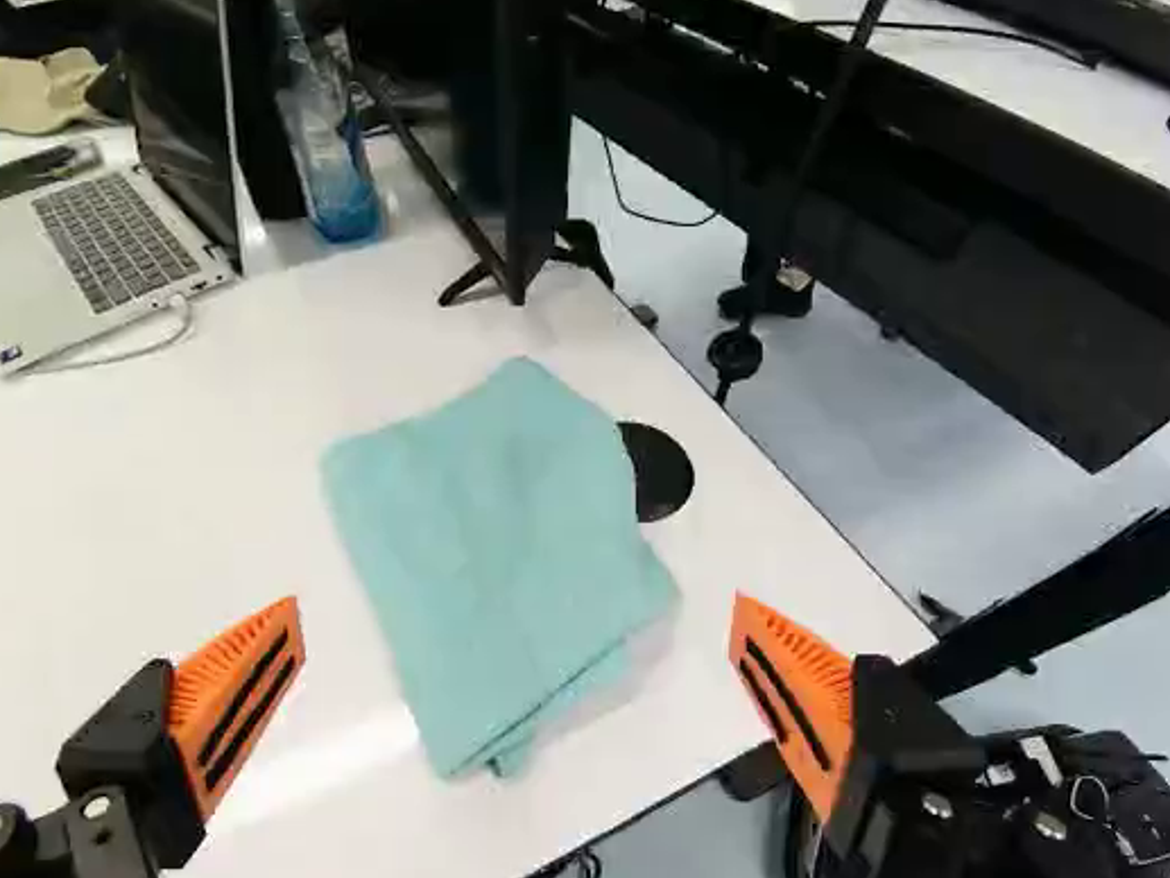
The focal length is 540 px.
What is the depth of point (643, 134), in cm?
58.0
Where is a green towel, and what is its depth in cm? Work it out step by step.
Pixel: (499, 551)
Edge pixels: (377, 617), (632, 513)
Apparent span = √((632 - 377)² + (617 - 513)²) = 275 px
True span ≈ 16.8 cm
Distance from the camera = focal length × true span / apparent span = 540 × 16.8 / 275 = 33.0 cm
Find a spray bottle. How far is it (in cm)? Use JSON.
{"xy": [324, 132], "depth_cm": 48.7}
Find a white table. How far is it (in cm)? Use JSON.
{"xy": [105, 584], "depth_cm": 34.4}
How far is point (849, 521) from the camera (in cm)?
123.5
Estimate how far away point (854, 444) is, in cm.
136.2
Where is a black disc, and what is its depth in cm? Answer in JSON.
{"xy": [661, 474], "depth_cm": 38.7}
